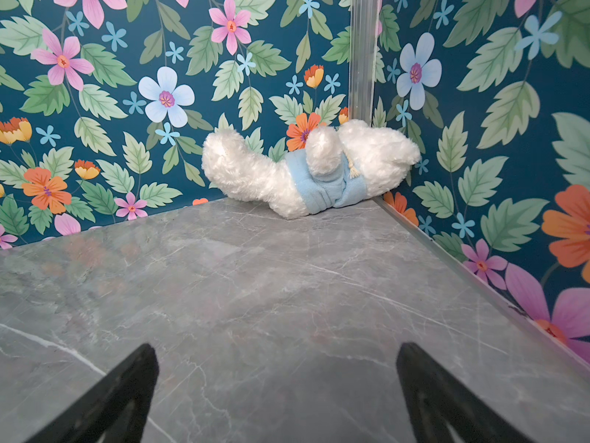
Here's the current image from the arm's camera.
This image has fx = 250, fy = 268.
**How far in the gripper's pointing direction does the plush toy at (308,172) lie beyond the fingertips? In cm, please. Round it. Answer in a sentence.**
Looking down the gripper's axis, the fingertips are behind the plush toy at (308,172) by 25 cm.

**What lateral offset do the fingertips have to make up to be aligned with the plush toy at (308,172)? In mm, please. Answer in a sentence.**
The side offset from the fingertips to the plush toy at (308,172) works out to 47 mm right.

